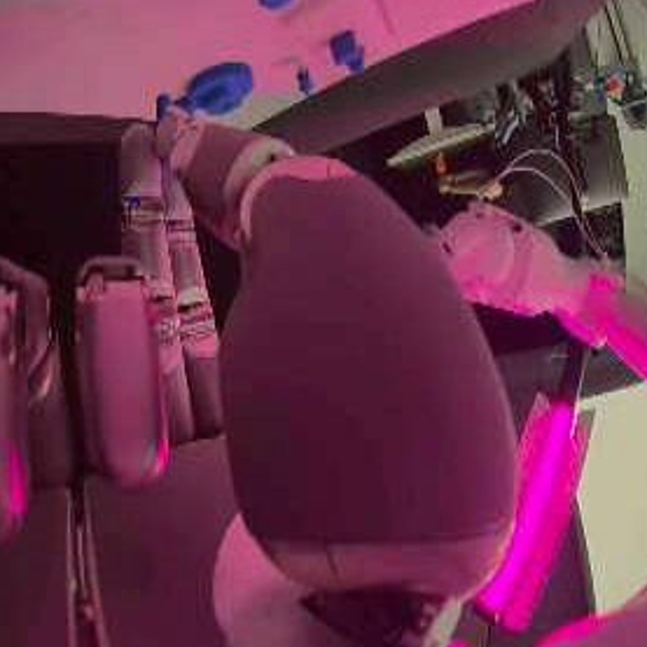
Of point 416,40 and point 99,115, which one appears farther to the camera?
point 416,40

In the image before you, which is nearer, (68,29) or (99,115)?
(68,29)

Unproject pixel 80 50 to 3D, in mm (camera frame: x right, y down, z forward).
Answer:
(-134, -123, 111)

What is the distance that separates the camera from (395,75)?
1.227 feet

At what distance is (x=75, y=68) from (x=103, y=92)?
0.139 feet

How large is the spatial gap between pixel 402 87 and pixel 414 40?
0.585ft

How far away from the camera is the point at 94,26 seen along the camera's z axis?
0.102 meters

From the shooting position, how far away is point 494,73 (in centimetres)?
48.1

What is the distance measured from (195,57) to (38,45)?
0.370 feet

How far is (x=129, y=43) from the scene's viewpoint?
0.426ft

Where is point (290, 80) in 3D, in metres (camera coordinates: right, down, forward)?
(-0.026, -0.198, 0.281)

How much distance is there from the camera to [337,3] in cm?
17.3

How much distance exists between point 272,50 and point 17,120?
8.35 inches

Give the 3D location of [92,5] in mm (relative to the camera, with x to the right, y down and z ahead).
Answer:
(-106, -121, 88)

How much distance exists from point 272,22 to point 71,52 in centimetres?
13.6

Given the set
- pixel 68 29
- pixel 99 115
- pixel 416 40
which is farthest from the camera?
pixel 416 40

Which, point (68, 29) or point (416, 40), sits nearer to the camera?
point (68, 29)

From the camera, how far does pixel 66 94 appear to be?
14.1 centimetres

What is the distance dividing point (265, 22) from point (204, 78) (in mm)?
66

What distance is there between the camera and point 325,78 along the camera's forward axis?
0.299 metres

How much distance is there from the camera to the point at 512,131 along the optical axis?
1.206 m

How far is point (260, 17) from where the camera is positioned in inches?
6.40

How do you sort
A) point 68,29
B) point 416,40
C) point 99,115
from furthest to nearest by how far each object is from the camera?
point 416,40
point 99,115
point 68,29
